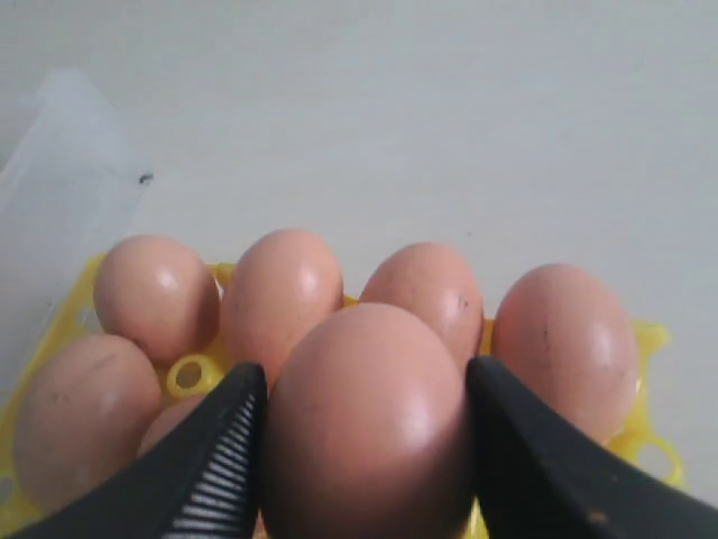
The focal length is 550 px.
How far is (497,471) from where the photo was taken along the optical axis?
0.318 feet

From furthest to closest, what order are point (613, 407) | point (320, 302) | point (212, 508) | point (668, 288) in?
point (668, 288) > point (320, 302) > point (613, 407) > point (212, 508)

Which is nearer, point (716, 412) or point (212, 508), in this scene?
point (212, 508)

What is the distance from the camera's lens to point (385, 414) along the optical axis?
0.091 metres

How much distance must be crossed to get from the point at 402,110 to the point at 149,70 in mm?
175

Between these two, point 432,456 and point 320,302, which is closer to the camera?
point 432,456

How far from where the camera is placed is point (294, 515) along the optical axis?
9.1 centimetres

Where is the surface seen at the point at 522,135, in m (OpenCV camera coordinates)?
(0.087, -0.060, 0.294)

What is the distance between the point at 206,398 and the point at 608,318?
116 mm

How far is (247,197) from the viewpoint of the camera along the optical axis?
29.6cm

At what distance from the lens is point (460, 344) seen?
0.554 feet

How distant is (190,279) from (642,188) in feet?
0.691

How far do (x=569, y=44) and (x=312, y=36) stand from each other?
15.9 cm

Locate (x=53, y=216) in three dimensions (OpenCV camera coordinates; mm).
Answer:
(-135, -14, 247)

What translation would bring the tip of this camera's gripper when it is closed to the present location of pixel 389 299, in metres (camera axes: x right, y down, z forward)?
(0.008, -0.018, 0.046)

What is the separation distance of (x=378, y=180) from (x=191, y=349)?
0.442 feet

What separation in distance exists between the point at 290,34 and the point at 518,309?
276 mm

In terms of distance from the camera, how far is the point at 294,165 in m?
0.304

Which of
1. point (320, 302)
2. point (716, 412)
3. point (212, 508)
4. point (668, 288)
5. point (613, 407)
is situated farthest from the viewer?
point (668, 288)

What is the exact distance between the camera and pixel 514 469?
0.088 metres

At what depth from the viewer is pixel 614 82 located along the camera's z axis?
305 mm

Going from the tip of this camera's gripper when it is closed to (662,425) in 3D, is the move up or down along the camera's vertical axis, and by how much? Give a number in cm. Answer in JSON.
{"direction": "down", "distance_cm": 3.2}

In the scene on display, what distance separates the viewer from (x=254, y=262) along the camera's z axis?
0.180 meters

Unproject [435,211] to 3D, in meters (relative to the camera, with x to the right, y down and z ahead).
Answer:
(0.039, -0.018, 0.274)

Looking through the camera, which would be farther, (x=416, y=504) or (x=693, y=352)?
(x=693, y=352)

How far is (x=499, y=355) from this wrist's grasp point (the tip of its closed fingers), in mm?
61

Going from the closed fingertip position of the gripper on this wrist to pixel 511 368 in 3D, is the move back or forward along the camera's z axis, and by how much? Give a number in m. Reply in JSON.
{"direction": "forward", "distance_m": 0.041}
